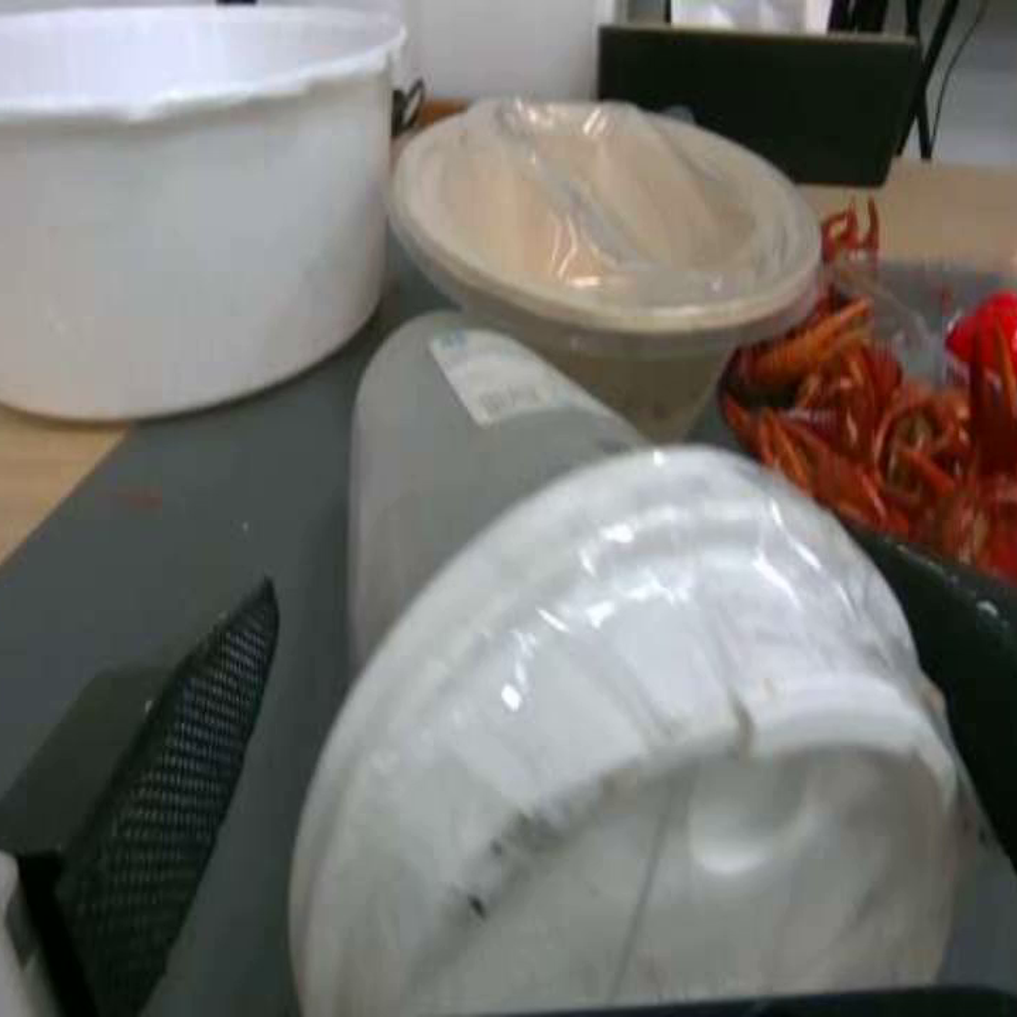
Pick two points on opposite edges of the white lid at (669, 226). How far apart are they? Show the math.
Actual size ≈ 13.7 cm
Edges: (394, 181), (819, 252)
Apparent size = √((819 − 394)² + (252 − 181)²) = 431 px
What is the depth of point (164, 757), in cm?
8.2
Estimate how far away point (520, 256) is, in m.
0.263
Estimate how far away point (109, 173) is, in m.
0.212
